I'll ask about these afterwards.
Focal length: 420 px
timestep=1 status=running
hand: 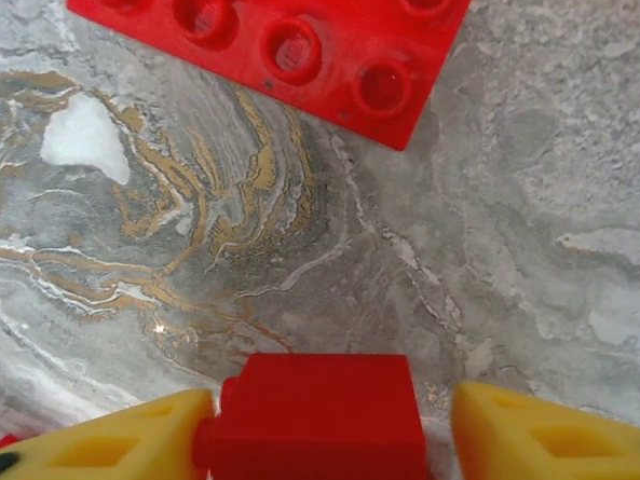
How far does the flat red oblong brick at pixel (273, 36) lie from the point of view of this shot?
7.0cm.
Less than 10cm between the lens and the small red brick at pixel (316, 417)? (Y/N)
Y.
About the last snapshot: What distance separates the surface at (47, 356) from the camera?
11.0cm.
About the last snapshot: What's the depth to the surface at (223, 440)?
7.4cm.
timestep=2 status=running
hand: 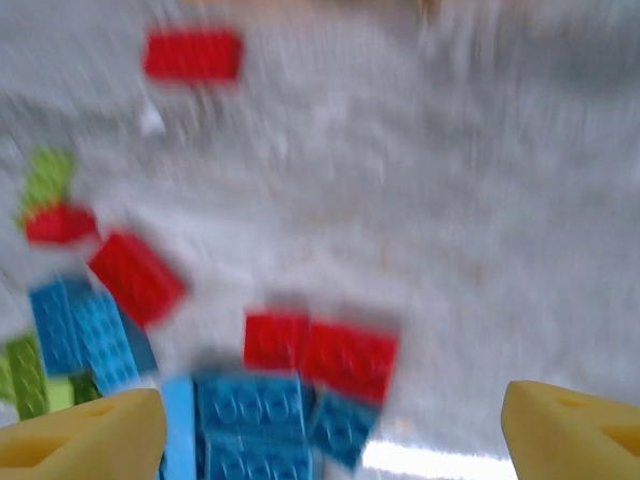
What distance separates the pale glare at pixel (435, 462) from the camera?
22.6cm.
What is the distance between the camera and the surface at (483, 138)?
23.2cm.
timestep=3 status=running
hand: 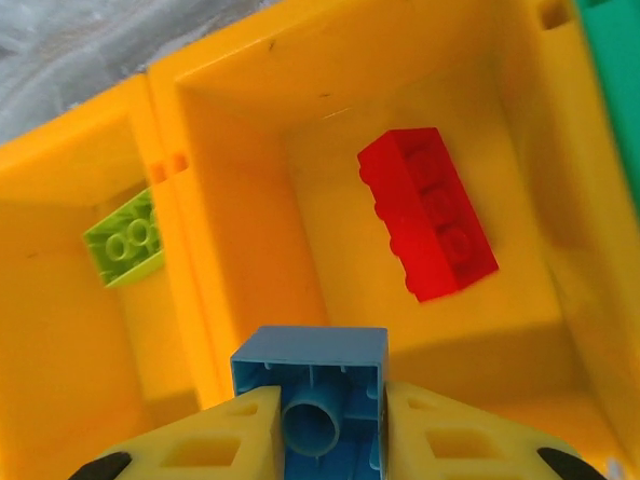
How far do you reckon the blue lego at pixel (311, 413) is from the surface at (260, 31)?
10.7cm.
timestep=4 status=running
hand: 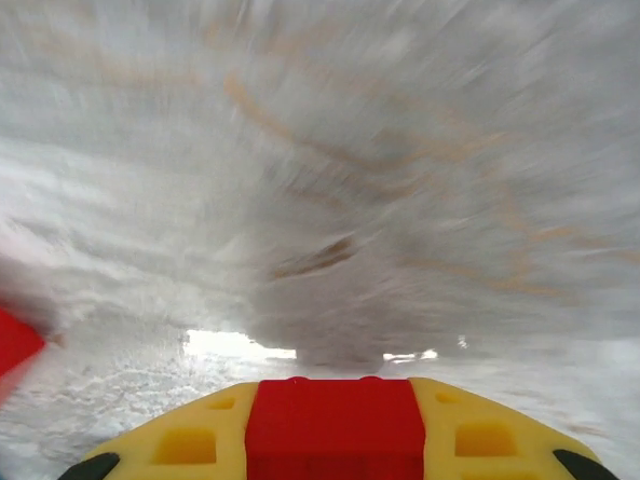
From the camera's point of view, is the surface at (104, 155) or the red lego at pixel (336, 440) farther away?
The surface at (104, 155).
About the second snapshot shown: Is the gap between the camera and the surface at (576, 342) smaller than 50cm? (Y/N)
Y.
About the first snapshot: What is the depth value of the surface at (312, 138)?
9.2cm.
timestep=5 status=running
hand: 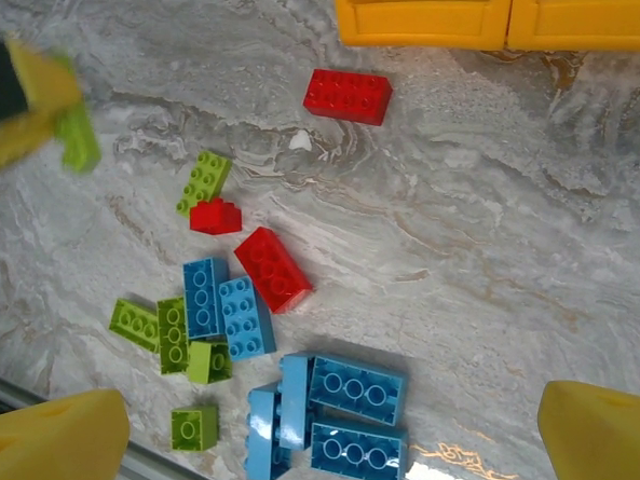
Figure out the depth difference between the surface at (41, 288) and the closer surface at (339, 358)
16.0cm.
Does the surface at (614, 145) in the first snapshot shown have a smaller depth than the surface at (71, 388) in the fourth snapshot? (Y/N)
Y.
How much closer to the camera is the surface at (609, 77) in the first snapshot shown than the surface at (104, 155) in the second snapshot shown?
22.7cm.
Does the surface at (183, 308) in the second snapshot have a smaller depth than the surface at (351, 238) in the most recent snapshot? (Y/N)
Y.
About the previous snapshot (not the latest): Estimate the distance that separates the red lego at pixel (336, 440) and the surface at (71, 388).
9.4cm.
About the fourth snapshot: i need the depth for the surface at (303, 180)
10.7cm.
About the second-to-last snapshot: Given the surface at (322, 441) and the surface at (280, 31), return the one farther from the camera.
The surface at (280, 31).
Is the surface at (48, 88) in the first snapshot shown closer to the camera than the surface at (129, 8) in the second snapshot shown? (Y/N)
Y.
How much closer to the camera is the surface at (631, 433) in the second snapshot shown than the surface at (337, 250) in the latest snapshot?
26.2cm.
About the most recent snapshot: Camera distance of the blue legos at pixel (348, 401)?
29.1cm.
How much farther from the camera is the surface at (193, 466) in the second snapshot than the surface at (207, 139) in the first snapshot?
13.9cm.
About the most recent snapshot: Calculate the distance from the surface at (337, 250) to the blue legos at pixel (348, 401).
11.2cm.
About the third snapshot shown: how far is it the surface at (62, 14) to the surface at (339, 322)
24.5cm.
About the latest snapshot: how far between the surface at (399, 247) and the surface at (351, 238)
3.8cm.
